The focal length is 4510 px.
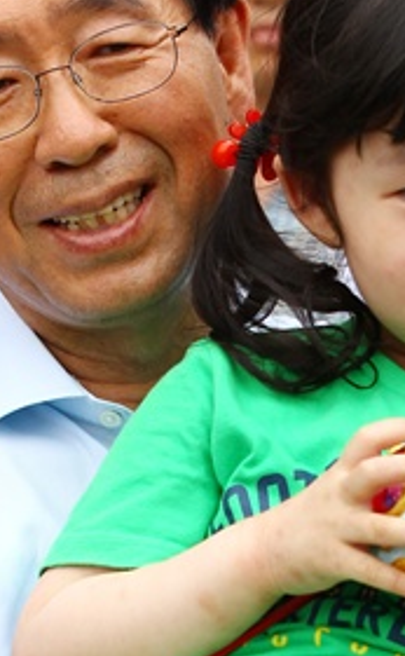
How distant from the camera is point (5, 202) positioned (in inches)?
222

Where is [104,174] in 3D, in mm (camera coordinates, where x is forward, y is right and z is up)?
(5587, -121, 189)

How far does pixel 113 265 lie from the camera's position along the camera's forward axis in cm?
564

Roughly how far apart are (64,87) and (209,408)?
0.89 meters

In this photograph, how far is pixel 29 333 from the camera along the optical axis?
227 inches

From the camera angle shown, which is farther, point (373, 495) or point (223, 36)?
point (223, 36)

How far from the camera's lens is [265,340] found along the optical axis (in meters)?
4.83

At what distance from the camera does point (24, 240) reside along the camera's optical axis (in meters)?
5.67

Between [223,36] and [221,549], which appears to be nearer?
[221,549]

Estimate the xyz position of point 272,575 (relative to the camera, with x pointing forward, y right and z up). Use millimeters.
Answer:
(4341, 68, -238)

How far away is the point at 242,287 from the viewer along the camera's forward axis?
504 cm

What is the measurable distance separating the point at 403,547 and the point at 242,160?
0.98 metres

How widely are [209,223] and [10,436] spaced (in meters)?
0.42

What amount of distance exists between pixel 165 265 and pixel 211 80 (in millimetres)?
274

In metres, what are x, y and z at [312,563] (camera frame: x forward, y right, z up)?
(4.26, 0.10, -0.22)

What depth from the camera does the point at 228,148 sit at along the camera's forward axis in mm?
5173

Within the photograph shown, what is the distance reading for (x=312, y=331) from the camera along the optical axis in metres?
4.78

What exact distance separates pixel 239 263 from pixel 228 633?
27.6 inches

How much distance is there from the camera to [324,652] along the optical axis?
4.53m

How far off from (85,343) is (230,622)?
1439 millimetres

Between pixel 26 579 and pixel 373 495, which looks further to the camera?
pixel 26 579
